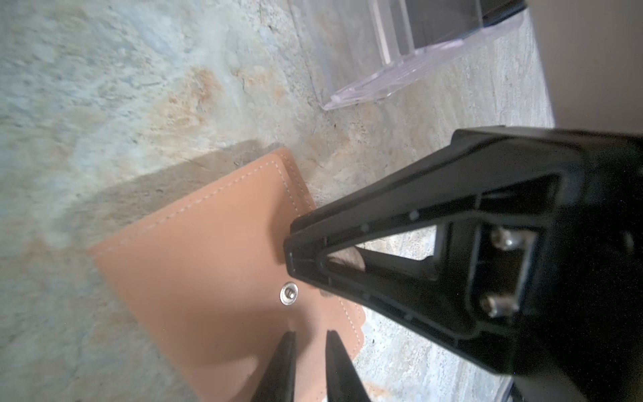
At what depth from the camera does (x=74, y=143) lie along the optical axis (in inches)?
2.81

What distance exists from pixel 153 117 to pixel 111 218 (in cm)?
3.6

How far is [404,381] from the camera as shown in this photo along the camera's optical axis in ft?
0.52

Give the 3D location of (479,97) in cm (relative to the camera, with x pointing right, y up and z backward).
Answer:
(16.5, 10.5, -22.0)

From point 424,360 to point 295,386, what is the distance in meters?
0.11

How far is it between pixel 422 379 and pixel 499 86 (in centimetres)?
28.3

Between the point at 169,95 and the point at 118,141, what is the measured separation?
0.077ft

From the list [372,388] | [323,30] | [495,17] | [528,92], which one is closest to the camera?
[495,17]

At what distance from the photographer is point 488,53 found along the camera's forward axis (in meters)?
0.23

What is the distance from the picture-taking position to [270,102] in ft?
0.35

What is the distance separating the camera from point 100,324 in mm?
75

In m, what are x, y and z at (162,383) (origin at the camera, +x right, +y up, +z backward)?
(-0.056, -0.060, -0.084)

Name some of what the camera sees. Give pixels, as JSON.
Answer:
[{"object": "clear plastic box", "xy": [400, 52]}]

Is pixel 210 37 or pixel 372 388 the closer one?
pixel 210 37

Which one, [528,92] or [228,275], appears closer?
[228,275]

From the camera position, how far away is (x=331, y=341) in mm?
85

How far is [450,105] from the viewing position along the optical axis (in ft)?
0.63

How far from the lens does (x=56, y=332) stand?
0.07 metres
